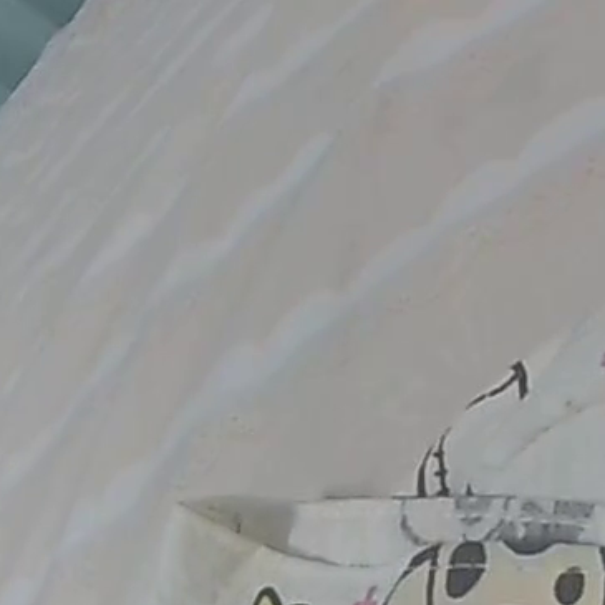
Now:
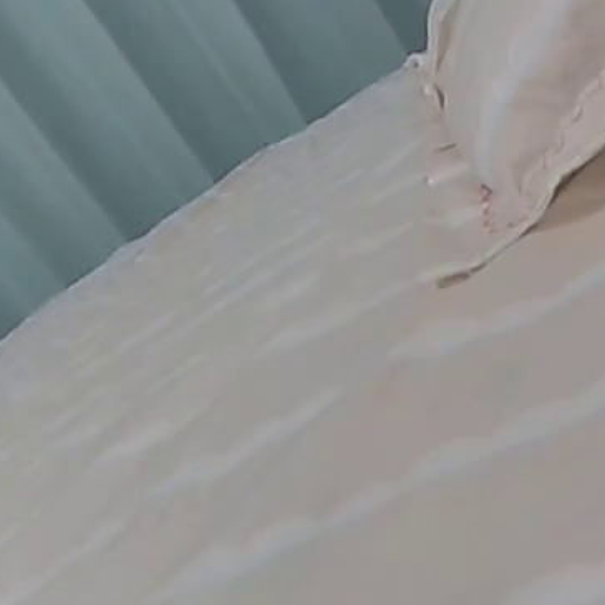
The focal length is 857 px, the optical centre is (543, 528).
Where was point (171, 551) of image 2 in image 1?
[186, 360]
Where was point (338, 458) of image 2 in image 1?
[346, 213]
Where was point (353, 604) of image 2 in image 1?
[405, 386]
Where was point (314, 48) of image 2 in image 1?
out of view
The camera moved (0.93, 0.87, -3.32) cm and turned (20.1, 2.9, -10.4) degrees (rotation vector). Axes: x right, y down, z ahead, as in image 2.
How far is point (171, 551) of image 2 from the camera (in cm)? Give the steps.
Match in image 1: (186, 360)
Lens distortion: too large to triangulate
Estimated depth ≈ 29.4 cm
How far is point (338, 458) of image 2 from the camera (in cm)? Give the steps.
Match in image 1: (346, 213)
Lens distortion: too large to triangulate
Estimated depth ≈ 28.2 cm
